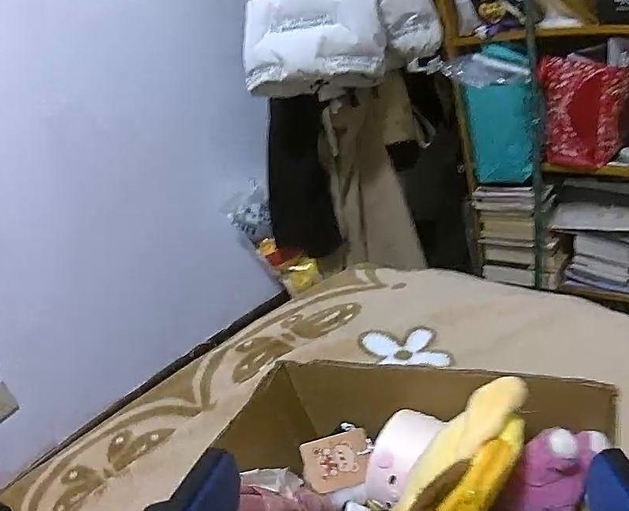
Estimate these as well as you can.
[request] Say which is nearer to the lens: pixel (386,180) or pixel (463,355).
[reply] Pixel (463,355) is nearer.
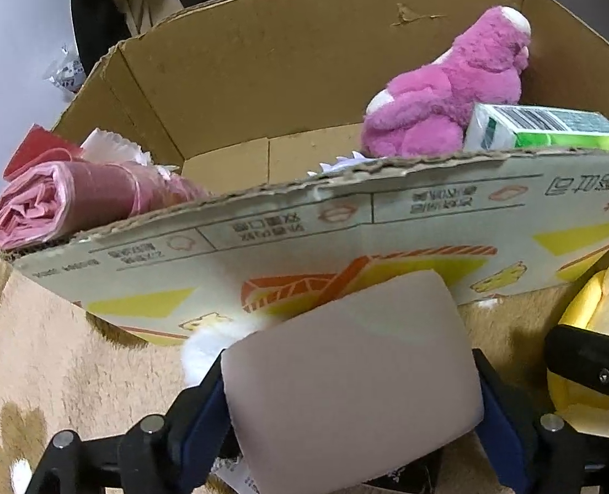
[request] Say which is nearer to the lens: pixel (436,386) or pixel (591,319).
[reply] Pixel (436,386) is nearer.
